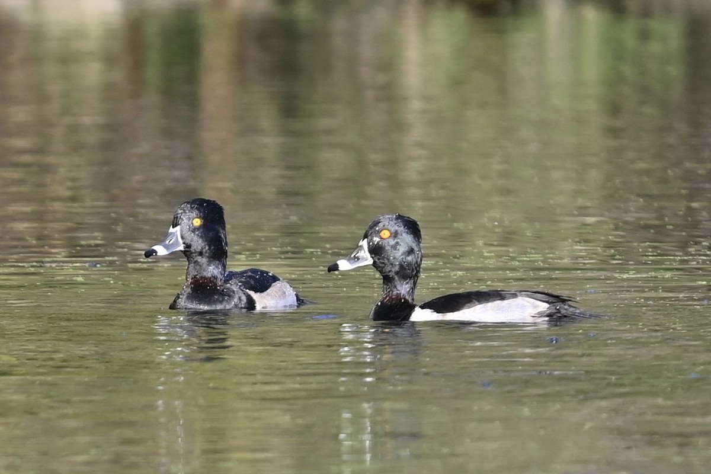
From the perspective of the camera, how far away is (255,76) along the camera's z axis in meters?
50.6

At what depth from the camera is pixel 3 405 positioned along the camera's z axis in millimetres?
11266

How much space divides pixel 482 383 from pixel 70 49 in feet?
169

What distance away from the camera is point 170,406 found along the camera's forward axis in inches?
441

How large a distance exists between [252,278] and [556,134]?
18.0m

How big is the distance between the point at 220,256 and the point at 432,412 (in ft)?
16.7

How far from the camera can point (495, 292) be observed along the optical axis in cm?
1385

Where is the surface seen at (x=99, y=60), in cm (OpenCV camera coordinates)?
(-825, -568, 5688)

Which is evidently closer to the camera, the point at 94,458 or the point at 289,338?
the point at 94,458

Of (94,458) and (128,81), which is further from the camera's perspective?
(128,81)

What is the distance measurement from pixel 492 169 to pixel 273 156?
165 inches

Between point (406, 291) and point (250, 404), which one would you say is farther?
point (406, 291)

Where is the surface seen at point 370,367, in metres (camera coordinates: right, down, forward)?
(0.11, 0.91, 12.30)

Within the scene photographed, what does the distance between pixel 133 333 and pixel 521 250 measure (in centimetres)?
555

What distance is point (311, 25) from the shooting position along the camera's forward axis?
79312 millimetres

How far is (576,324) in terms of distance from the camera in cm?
1378

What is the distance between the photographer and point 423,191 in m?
23.8

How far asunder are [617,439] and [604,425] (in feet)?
1.19

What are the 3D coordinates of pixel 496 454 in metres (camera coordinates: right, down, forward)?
(0.78, 1.21, 9.84)

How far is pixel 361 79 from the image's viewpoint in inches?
1909

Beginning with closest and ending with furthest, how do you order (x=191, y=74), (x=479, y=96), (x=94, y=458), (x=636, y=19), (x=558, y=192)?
1. (x=94, y=458)
2. (x=558, y=192)
3. (x=479, y=96)
4. (x=191, y=74)
5. (x=636, y=19)

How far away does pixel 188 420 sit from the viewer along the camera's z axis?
10773 mm

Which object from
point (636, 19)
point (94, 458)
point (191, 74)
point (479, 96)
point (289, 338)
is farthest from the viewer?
point (636, 19)
